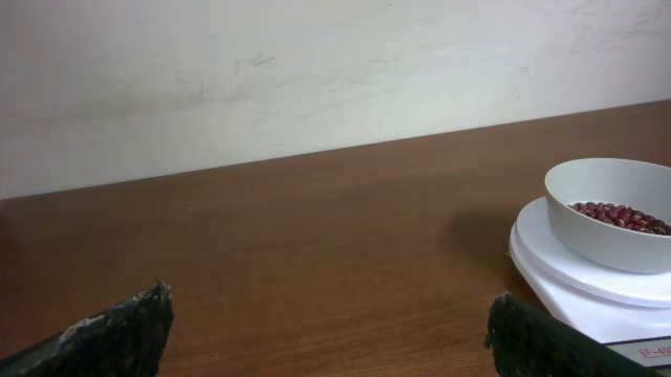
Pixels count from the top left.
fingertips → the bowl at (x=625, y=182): 35.0 centimeters
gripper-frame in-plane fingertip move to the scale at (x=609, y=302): right 20.8 centimeters and down 11.7 centimeters
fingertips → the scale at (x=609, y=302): 26.8 centimeters
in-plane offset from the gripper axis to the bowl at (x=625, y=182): right 27.0 centimeters and down 6.1 centimeters
